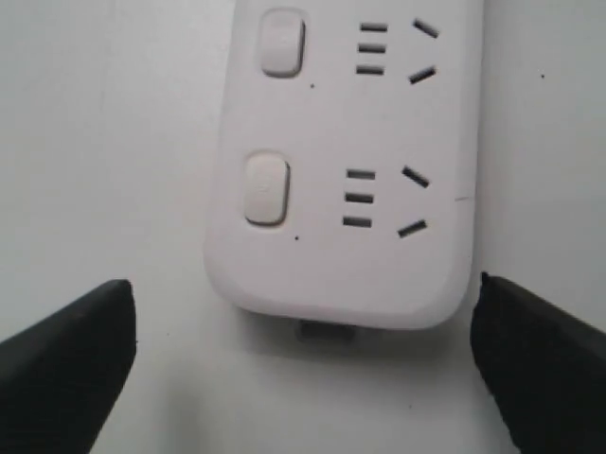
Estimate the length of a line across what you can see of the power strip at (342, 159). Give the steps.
Actual span ~ 7.0 cm
Opposite edges: (217, 154), (475, 166)
Span in the image = sqrt((475 - 217)**2 + (166 - 154)**2) = 258 px
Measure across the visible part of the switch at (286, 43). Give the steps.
Actual span ~ 1.3 cm
Opposite edges: (259, 43), (303, 43)
Span in the image = 303 - 259 = 44 px
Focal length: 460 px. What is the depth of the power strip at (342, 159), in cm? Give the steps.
Distance from the camera = focal length * actual span / span in the image = 460 * 7.0 / 258 = 12.5 cm
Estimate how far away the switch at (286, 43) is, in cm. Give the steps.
Distance from the camera = focal length * actual span / span in the image = 460 * 1.3 / 44 = 13.6 cm
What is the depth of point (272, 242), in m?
0.123
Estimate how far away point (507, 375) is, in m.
0.104
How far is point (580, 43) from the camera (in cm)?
15.6
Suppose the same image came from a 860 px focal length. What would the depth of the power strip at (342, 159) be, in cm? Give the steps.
Distance from the camera = focal length * actual span / span in the image = 860 * 7.0 / 258 = 23.3 cm
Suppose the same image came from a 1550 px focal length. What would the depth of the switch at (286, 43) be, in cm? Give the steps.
Distance from the camera = focal length * actual span / span in the image = 1550 * 1.3 / 44 = 45.8 cm
